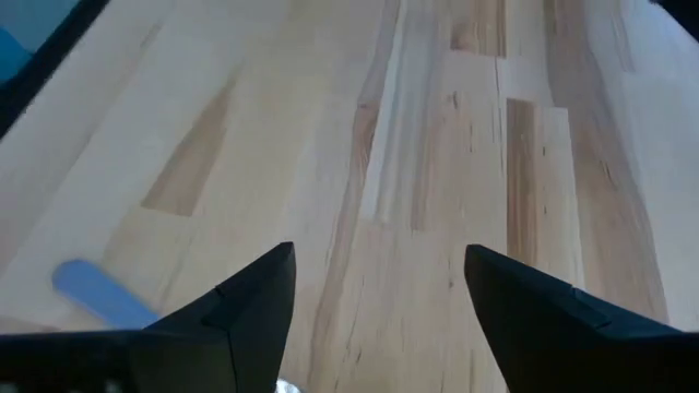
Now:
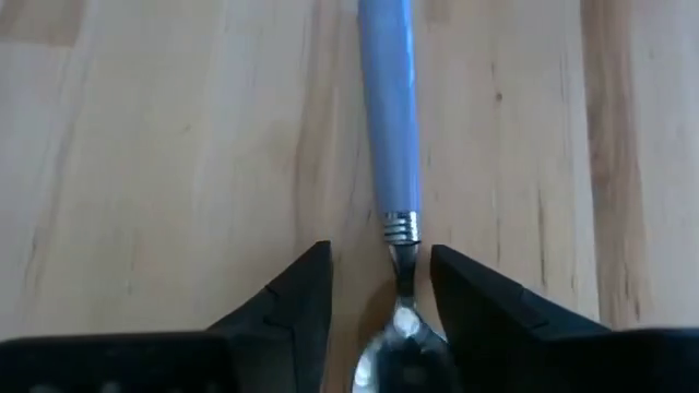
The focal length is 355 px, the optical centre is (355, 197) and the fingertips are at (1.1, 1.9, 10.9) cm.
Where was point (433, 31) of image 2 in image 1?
[415, 236]
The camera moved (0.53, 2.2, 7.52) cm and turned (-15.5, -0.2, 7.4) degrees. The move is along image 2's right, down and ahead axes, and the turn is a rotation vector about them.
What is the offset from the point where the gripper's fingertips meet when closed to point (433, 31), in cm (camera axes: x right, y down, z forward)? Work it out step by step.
Match in image 1: (415, 236)
Lens distortion: small
Corrected for the turn = (415, 236) rotated by (15.5, 0.2, -7.4) degrees = (415, 131)
Disparity in y = 131 - 31 = 100 px
Pixels from centre = 131 - 197 = -66 px
Depth = (focal length · move down - pixels from centre · move ahead) / disparity = (355 · 2.2 - (-66) · 7.52) / 100 = (781 - (-496.32)) / 100 = 1277.32 / 100 = 12.8 cm
Right of the camera = (x - centre x) · depth / focal length = (433 - 355) · 12.8 / 355 = 2.8 cm
Down from the camera = (y - centre y) · depth / focal length = (31 - 197) · 12.8 / 355 = -6.0 cm
Offset = (right, down, depth) - fingertips = (2.8, -6.0, 12.8) - (1.1, 1.9, 10.9) = (1.7, -7.9, 1.9) cm
Would the fingertips close on that exact spot? no
